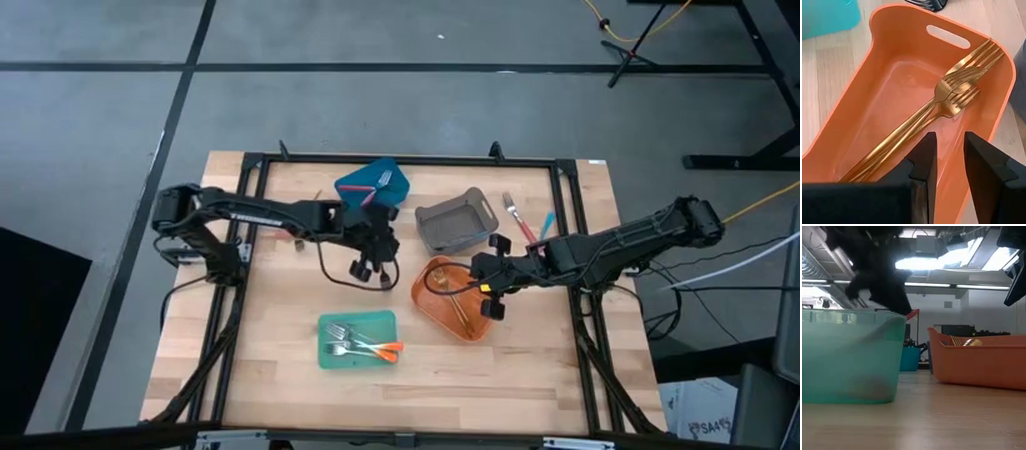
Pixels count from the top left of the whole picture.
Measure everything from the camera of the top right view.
Input: what is distance of the orange bin at x=886, y=37 to the camera
No need to be exact.
Output: 0.22 meters
Input: Please state the horizontal and vertical adjustment that aligns the gripper's axis with the orange bin at x=886, y=37. No need to be exact.
Output: Left: 0.06 meters, up: 0.05 meters
